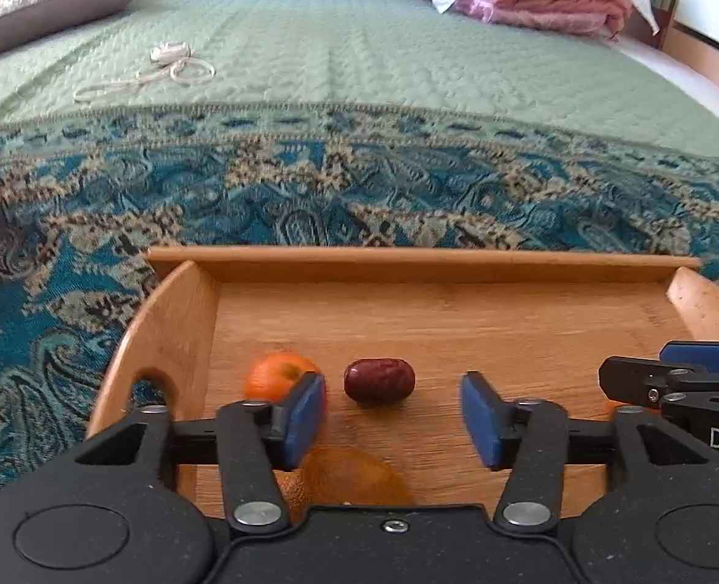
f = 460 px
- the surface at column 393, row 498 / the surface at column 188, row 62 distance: 62.5 centimeters.
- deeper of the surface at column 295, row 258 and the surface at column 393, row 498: The surface at column 295, row 258.
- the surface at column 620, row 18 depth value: 99.7 centimeters.
